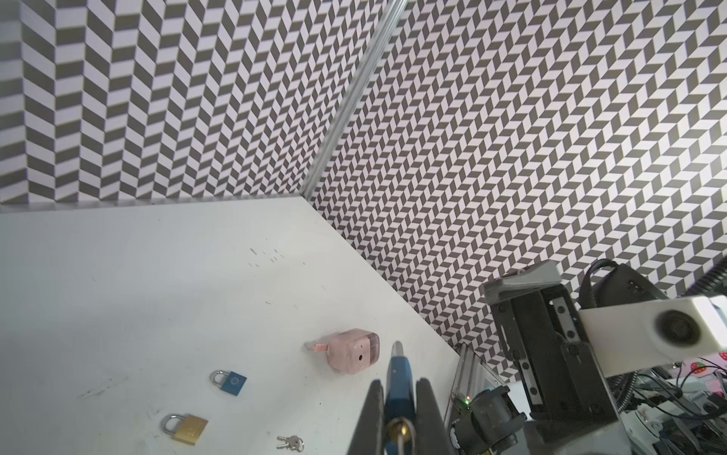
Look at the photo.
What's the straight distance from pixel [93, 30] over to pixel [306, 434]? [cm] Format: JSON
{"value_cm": 57.9}

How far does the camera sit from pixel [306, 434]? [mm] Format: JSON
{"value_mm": 373}

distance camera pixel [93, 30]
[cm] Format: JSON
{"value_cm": 33.1}

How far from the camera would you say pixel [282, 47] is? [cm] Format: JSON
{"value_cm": 52.5}

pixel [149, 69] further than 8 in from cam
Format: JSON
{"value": true}

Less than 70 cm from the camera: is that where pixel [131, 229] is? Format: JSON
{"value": true}

